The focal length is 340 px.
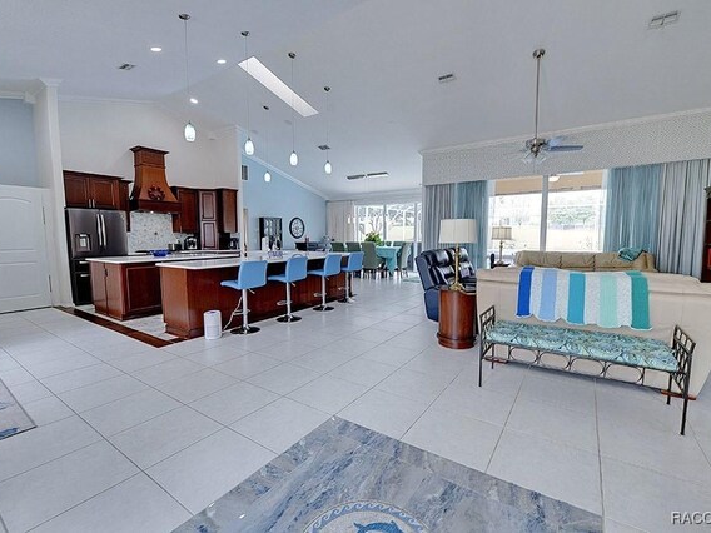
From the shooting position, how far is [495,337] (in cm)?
281

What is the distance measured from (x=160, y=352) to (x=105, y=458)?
6.15 feet

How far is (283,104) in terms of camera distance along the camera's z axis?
22.7ft

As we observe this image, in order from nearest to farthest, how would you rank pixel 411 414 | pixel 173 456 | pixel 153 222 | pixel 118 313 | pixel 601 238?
pixel 173 456, pixel 411 414, pixel 118 313, pixel 601 238, pixel 153 222

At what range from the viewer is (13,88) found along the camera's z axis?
5681mm

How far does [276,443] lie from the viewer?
6.86 ft

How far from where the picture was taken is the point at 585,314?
2.71 meters

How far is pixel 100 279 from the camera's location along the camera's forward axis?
5530 mm

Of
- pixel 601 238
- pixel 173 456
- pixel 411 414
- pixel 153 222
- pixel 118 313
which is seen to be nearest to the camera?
pixel 173 456

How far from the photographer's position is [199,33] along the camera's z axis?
4.33m

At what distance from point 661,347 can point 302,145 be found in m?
8.09

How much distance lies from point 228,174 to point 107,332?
205 inches

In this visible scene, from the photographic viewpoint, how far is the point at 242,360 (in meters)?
3.44

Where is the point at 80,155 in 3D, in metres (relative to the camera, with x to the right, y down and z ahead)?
(-5.18, -2.09, 6.62)

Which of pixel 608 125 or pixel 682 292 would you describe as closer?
pixel 682 292

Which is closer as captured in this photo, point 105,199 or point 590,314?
point 590,314

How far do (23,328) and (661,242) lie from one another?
976 cm

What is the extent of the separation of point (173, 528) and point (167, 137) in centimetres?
831

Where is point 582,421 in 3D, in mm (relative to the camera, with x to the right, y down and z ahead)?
(1533, 1040, 2292)

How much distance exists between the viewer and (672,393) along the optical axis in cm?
255

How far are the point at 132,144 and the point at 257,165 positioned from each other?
3.51m

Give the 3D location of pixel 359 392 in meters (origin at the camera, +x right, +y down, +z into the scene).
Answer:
(0.04, 1.00, 2.75)
